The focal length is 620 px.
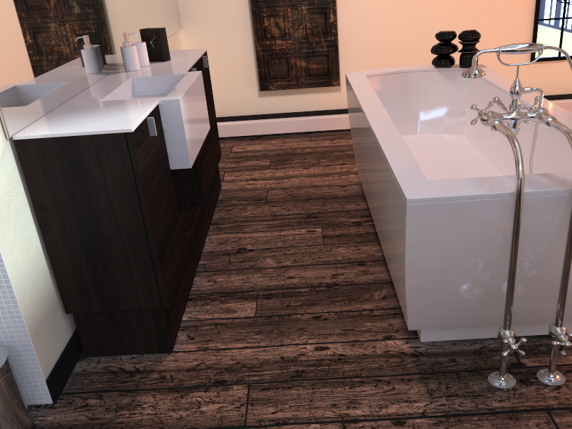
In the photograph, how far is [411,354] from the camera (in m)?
2.16

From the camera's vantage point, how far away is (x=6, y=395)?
1.82 meters

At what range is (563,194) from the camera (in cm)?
171

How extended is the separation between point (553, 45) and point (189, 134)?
12.0ft

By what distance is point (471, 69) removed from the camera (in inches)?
72.3

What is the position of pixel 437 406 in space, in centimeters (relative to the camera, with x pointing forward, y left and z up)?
(191, -47, -60)

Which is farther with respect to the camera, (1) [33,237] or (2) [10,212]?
(1) [33,237]

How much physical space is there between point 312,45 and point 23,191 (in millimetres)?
3302

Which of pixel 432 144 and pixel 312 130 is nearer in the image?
pixel 432 144

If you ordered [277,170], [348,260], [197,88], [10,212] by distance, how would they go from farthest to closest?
[277,170]
[348,260]
[197,88]
[10,212]

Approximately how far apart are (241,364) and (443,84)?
2.20 m

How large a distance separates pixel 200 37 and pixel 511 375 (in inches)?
147

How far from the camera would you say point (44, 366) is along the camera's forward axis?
2.03 m

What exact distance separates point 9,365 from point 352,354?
1108 millimetres

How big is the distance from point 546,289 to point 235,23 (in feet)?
11.7

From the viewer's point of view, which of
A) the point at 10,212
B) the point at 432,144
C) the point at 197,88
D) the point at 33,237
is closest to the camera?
the point at 10,212

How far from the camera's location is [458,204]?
1730 millimetres

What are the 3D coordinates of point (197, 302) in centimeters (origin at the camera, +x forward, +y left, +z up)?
(260, 37, -37)

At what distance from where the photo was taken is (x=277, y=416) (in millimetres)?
1933

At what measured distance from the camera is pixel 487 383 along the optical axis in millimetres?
1990

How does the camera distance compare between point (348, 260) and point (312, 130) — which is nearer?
point (348, 260)

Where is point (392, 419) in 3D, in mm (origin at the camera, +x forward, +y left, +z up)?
(1879, -323, -624)

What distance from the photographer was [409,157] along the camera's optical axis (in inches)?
81.3
